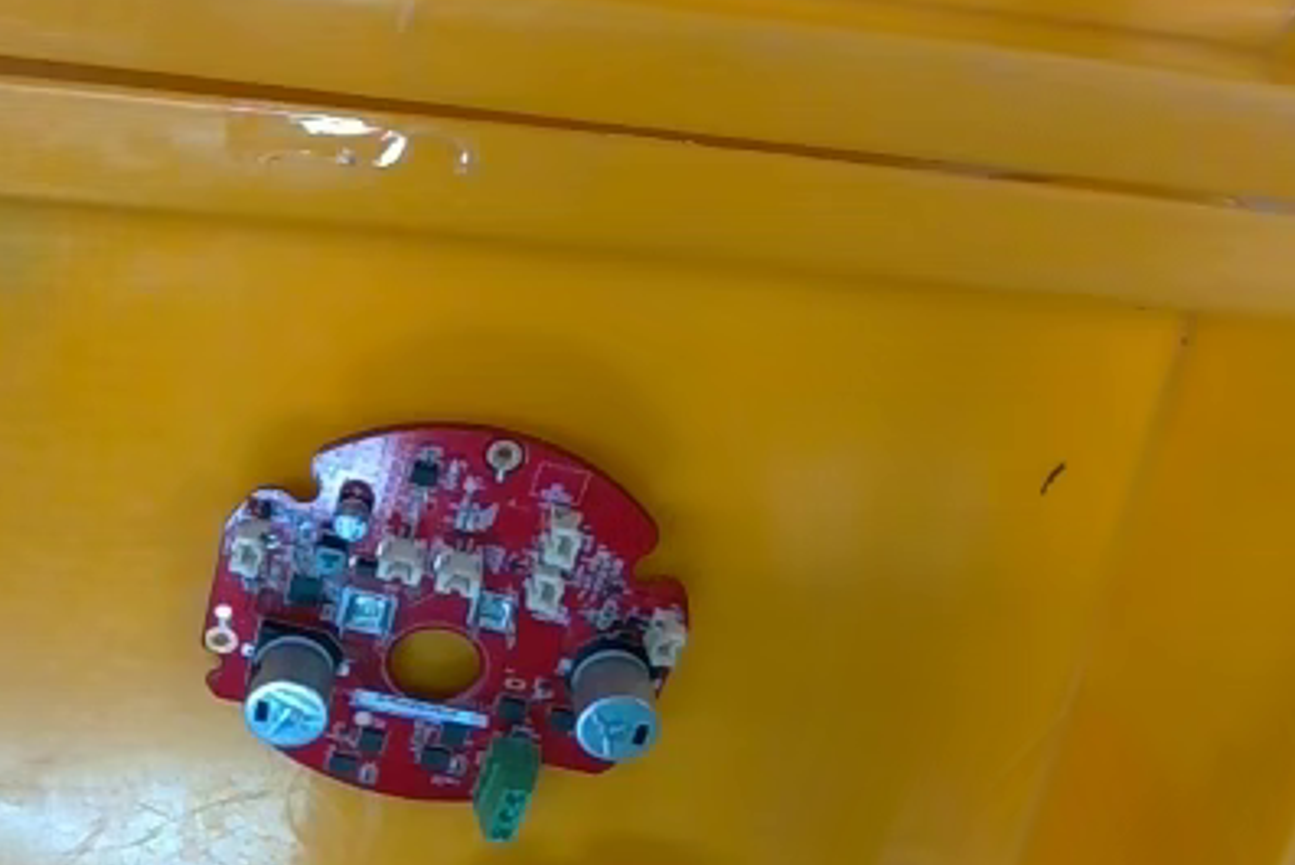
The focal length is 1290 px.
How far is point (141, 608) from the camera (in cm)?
25.5
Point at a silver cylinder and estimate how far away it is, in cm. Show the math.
Location: (291, 687)
Edge pixels: (282, 749), (296, 639)
Size in pixels = √((296 − 282)² + (749 − 639)²) = 111 px
Actual size ≈ 2.1 cm
Depth = focal length × actual size / size in pixels = 1290 × 2.1 / 111 = 24.4 cm
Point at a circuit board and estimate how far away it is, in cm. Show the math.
Location: (536, 563)
Edge pixels: (210, 612), (686, 612)
Size in pixels = 686 − 210 = 476 px
Actual size ≈ 9.2 cm
Depth = focal length × actual size / size in pixels = 1290 × 9.2 / 476 = 24.9 cm
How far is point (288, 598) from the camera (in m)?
0.246
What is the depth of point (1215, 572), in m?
0.237
